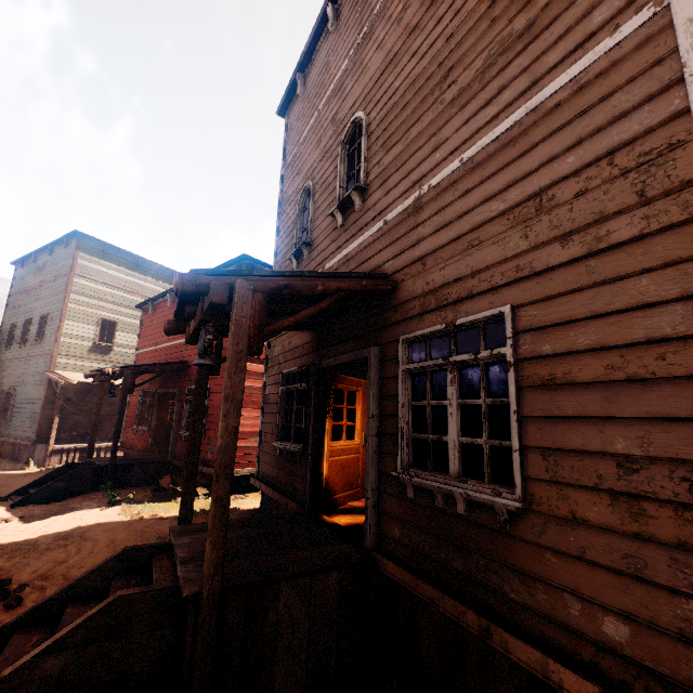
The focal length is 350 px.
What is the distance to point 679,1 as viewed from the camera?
2049 mm

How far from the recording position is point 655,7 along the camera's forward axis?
2166mm

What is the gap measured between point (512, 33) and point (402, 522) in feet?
15.7

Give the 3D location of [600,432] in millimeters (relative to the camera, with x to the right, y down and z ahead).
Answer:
(1563, 530, 2133)

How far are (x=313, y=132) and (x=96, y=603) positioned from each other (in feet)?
28.5

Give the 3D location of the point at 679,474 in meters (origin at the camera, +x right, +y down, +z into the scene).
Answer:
(1.73, 0.67, 1.80)

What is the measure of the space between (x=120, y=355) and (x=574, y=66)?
2136 cm

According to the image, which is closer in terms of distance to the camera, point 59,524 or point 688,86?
point 688,86

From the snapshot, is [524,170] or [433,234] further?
[433,234]

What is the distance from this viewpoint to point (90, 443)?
11.2 metres

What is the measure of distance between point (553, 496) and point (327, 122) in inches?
294

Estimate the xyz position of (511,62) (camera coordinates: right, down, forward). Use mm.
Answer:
(1490, -2565, 3127)

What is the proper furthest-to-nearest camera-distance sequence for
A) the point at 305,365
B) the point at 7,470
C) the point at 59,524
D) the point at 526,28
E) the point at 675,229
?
the point at 7,470, the point at 59,524, the point at 305,365, the point at 526,28, the point at 675,229

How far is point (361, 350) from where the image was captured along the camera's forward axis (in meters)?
4.49

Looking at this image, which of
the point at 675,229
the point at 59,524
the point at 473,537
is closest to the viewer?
the point at 675,229

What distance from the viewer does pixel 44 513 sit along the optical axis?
7703 mm

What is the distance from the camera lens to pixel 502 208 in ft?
9.77

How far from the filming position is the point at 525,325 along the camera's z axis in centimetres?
265

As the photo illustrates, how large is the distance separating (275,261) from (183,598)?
7.54 meters

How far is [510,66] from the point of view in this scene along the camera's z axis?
313 cm

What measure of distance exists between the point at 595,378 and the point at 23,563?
7782 mm

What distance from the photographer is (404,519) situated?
3.53m

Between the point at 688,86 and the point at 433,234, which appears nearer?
the point at 688,86
